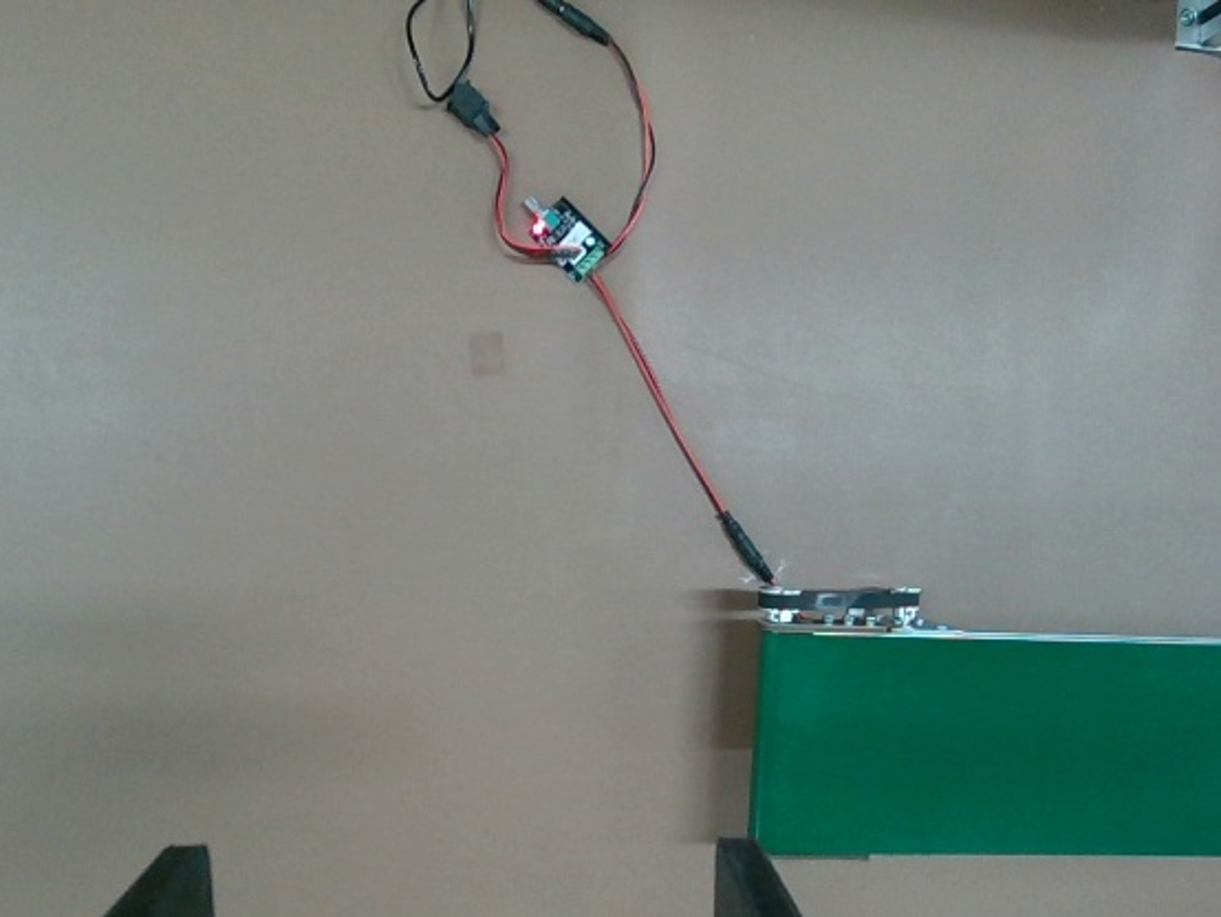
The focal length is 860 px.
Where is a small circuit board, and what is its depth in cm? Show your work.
Position in the image: (563, 225)
Edge pixels: (528, 198), (595, 265)
Size in the image = √((595 - 528)² + (265 - 198)²) = 95 px
Actual size ≈ 6.5 cm
Distance from the camera = focal length · actual size / size in the image = 860 · 6.5 / 95 = 58.8 cm
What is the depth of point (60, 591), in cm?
58.9
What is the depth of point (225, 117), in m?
0.57
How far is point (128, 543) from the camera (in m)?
0.59
